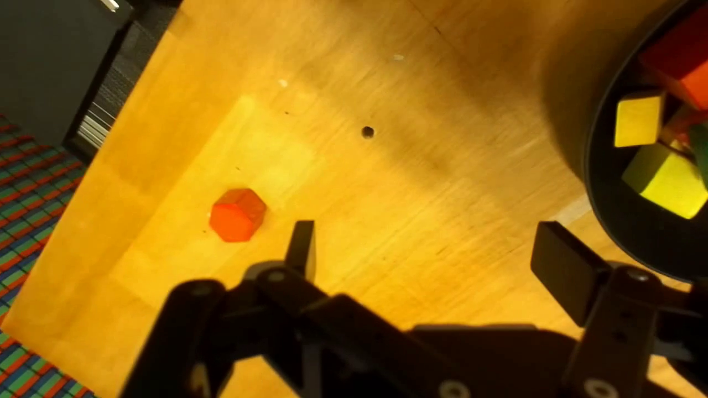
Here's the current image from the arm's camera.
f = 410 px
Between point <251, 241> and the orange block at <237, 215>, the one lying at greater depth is point <251, 241>.
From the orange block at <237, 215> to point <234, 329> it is 8.3 inches.
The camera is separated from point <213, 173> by 13.1 inches.
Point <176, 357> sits 3.3 inches from the camera.
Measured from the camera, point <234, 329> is 4.3 inches away.
